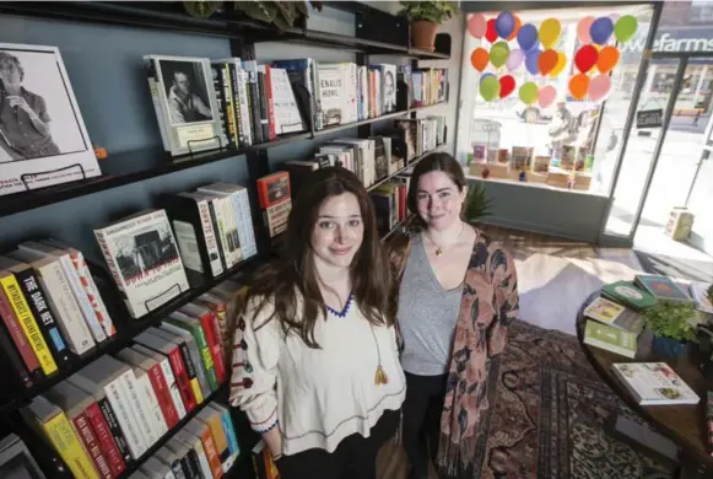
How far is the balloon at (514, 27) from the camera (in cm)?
390.0
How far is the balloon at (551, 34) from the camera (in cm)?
367.0
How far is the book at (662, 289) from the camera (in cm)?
199.5
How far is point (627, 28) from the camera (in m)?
3.391
